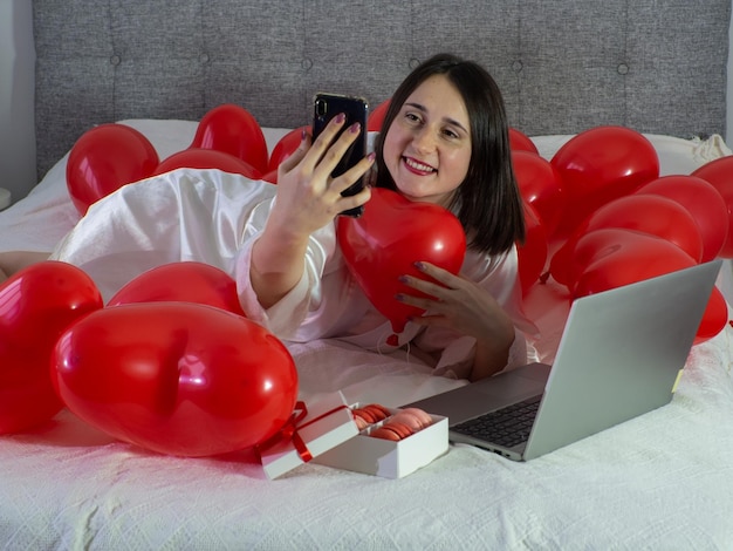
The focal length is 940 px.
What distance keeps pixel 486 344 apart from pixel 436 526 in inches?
24.4

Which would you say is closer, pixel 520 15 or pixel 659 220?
pixel 659 220

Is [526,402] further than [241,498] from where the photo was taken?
Yes

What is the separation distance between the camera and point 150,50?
2.80 metres

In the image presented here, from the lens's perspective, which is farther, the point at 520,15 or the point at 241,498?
the point at 520,15

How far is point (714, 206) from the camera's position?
1847 millimetres

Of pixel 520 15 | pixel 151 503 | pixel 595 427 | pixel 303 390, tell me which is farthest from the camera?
pixel 520 15

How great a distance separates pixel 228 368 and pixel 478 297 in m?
0.60

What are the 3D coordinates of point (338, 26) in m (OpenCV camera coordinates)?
(-0.08, -0.71, 2.70)

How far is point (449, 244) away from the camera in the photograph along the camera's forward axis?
57.6 inches

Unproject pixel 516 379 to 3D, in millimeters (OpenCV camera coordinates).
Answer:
(232, 160, 1449)

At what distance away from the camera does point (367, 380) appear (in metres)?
1.44

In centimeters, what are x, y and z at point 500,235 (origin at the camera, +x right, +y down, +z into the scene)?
(24, -7, 169)

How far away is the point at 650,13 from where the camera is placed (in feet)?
8.43

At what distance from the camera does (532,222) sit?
1812mm

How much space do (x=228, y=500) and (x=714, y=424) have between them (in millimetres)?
659

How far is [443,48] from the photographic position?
2660 millimetres

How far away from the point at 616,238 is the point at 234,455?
0.79 meters

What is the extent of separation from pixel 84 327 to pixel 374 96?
1.79 m

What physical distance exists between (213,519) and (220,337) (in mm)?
201

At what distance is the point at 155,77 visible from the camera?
282 centimetres

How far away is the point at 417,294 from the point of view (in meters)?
1.49

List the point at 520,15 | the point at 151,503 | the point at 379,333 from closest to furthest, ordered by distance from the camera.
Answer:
1. the point at 151,503
2. the point at 379,333
3. the point at 520,15
